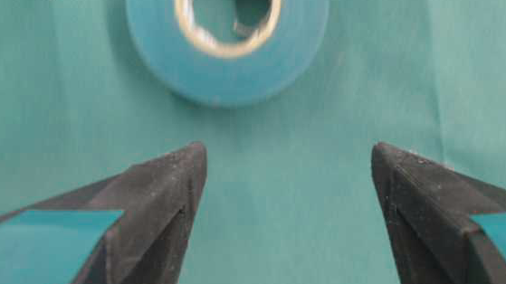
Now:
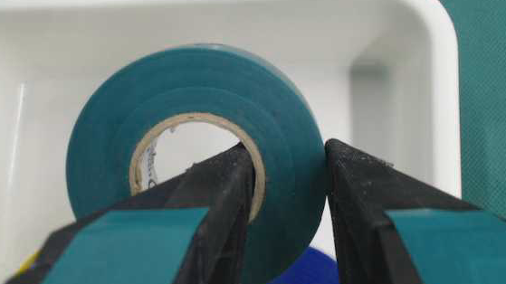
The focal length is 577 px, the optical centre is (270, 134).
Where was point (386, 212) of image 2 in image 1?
on the gripper
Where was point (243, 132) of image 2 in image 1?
moved
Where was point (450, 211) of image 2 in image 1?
on the gripper
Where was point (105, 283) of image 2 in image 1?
on the gripper
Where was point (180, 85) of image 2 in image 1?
out of view
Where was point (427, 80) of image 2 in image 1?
out of view
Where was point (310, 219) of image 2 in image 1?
moved
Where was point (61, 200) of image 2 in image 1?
out of view
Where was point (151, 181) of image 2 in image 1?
moved
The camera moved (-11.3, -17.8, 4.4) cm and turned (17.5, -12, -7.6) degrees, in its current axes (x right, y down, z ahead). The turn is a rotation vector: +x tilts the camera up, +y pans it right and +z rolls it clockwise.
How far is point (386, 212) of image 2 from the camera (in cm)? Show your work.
Match in image 1: it moves with the camera, so can't triangulate
Estimated depth: about 9.4 cm
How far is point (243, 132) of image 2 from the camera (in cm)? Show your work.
Match in image 1: it moved, so can't triangulate
Estimated depth: about 13.8 cm
